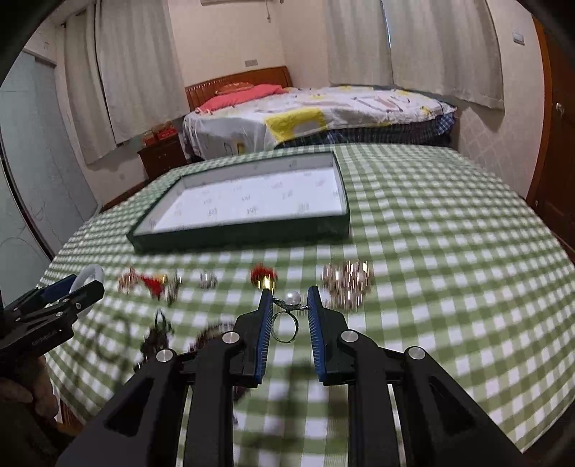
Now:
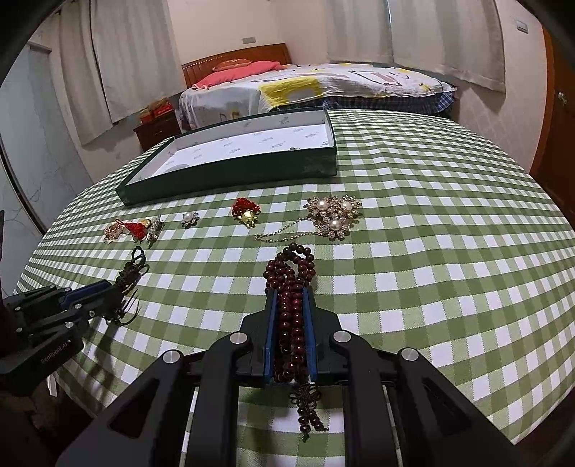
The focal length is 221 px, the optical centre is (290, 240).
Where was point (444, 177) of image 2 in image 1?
[451, 231]
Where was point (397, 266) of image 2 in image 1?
[404, 332]
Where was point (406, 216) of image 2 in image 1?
[413, 281]
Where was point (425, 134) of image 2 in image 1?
[431, 175]
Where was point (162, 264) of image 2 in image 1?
[185, 327]
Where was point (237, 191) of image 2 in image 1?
[252, 250]
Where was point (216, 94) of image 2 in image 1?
[220, 122]
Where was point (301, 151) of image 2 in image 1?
[317, 218]
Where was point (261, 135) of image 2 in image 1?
[270, 180]
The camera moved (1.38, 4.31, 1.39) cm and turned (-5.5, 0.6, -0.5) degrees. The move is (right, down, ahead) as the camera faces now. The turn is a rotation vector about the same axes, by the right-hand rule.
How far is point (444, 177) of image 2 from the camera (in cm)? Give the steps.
Same point in image 1: (451, 231)
Lens distortion: too large to triangulate
Estimated depth ≈ 21.1 cm
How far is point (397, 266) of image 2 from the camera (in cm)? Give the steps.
Same point in image 1: (404, 332)
Lens distortion: too large to triangulate
Estimated depth ≈ 14.3 cm
